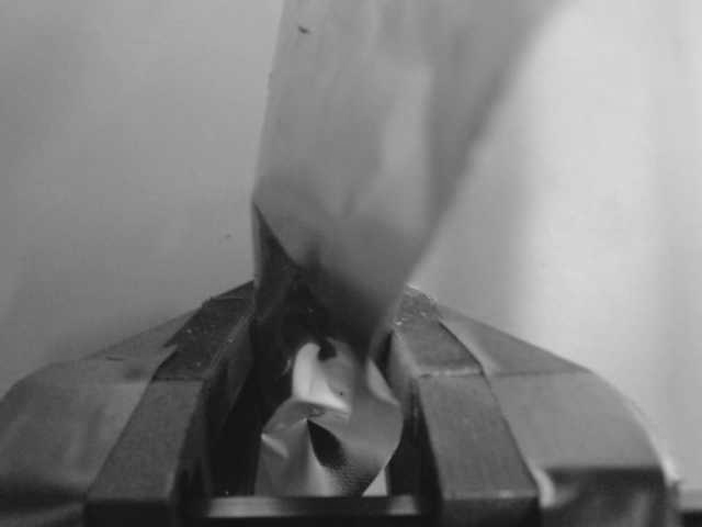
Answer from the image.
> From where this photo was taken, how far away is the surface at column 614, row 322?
Somewhere near 20 centimetres.
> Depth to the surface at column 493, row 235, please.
21 centimetres.
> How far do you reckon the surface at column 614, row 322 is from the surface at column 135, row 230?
Somewhere around 14 centimetres.
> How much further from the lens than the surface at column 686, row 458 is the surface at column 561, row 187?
Around 3 centimetres, I think.
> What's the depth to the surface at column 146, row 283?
Somewhere near 18 centimetres.
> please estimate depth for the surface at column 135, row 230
Estimated at 19 centimetres.
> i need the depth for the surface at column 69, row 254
18 centimetres from the camera.
